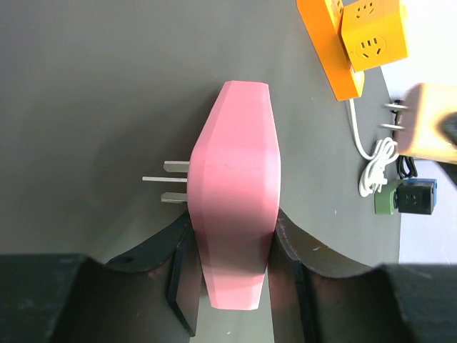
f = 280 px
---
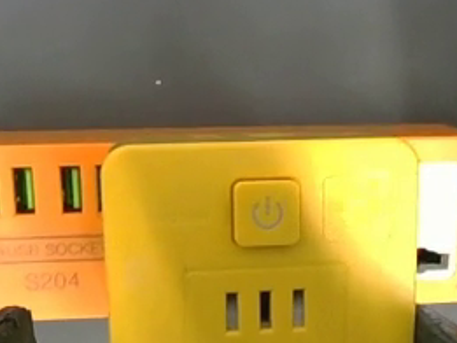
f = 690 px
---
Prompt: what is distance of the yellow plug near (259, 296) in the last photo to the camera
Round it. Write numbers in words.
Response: Thirteen centimetres.

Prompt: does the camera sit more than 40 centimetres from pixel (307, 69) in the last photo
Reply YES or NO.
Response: NO.

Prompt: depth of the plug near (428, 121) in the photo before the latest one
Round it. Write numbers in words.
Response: Fifteen centimetres.

